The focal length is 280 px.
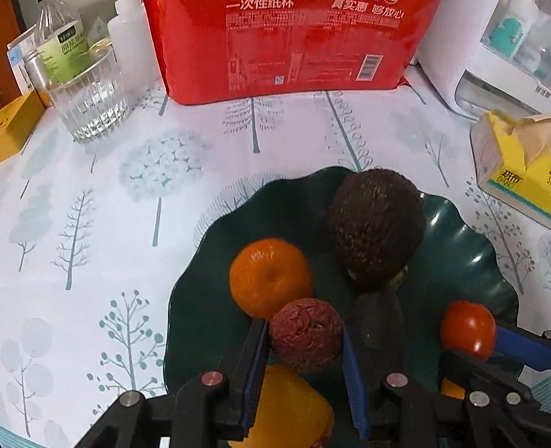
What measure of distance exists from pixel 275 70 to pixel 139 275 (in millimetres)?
223

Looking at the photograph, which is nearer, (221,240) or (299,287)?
(299,287)

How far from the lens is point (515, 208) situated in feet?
0.726

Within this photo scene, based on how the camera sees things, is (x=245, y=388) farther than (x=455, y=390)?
No

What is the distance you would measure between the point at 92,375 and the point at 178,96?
0.268 m

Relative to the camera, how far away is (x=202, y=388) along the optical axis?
0.229ft

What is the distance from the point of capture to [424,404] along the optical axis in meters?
0.056

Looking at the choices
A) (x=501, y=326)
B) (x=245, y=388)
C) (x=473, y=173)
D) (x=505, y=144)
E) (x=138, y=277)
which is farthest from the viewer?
(x=473, y=173)

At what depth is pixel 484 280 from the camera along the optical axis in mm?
162

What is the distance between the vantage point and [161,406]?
0.222ft

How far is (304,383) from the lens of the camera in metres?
0.111

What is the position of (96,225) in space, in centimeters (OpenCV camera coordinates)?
(-15.2, -0.3, 20.0)

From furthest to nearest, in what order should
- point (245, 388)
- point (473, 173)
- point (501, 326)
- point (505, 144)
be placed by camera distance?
point (473, 173) > point (505, 144) > point (501, 326) > point (245, 388)

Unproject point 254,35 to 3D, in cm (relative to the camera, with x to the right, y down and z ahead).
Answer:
(-2.2, -16.8, 20.4)

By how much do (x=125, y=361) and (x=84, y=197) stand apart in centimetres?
15.5

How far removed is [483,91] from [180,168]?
362mm

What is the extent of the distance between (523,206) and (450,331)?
207 mm

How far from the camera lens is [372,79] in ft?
0.927

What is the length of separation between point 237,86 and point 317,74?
0.276 feet

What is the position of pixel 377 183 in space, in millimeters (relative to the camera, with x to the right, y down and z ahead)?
(56, -24, 147)

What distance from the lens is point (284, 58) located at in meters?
0.236

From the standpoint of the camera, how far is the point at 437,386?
13.5 cm
